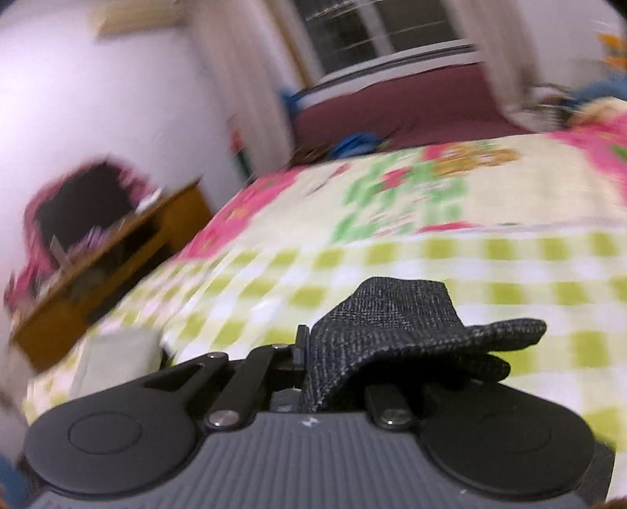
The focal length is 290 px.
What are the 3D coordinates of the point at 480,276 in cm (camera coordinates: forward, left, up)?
(39.3, -25.9, -1.6)

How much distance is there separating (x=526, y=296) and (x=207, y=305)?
1.914ft

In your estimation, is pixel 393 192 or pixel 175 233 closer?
pixel 393 192

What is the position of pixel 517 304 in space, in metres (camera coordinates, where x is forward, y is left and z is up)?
(0.323, -0.280, -0.053)

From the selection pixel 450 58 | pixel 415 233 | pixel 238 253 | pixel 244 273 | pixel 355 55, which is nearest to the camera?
pixel 415 233

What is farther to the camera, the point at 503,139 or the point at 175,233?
the point at 175,233

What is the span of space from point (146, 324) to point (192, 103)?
6.930 feet

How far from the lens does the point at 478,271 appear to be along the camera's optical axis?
40.1cm

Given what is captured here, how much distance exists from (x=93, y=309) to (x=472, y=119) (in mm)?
2412

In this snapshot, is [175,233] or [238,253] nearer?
[238,253]

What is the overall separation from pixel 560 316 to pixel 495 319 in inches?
3.84

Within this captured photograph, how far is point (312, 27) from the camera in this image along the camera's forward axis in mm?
1875

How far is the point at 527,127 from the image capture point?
4.169 ft

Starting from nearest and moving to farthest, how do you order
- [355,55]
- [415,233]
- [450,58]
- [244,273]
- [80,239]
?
[415,233]
[244,273]
[80,239]
[450,58]
[355,55]

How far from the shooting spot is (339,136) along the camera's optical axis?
204.1 cm

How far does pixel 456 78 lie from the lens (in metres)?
1.45

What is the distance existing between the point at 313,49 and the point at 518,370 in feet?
8.72

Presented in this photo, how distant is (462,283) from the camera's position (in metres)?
0.40

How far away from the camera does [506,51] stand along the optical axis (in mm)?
1147

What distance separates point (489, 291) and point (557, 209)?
0.29 meters

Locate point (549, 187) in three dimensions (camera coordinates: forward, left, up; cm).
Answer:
(48.4, -54.4, 18.0)

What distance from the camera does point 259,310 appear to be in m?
0.51

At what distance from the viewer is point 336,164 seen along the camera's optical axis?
46.69 inches
